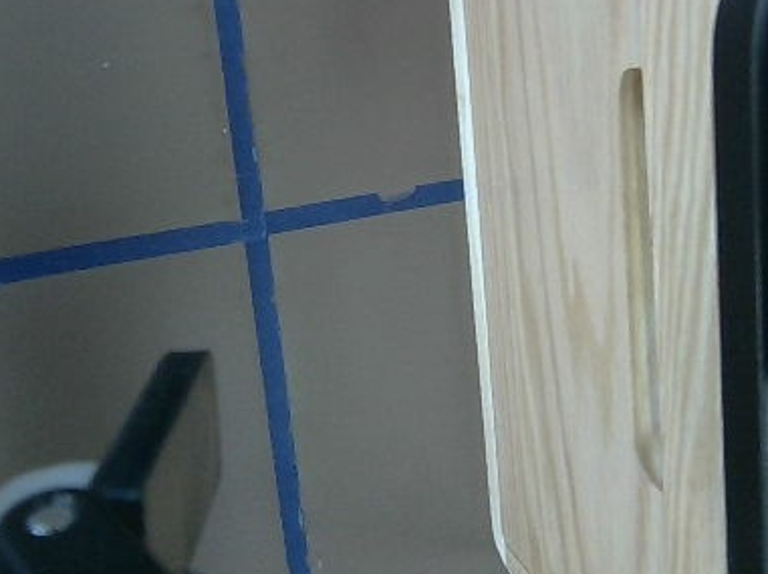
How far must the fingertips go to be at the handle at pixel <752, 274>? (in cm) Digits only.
4.6
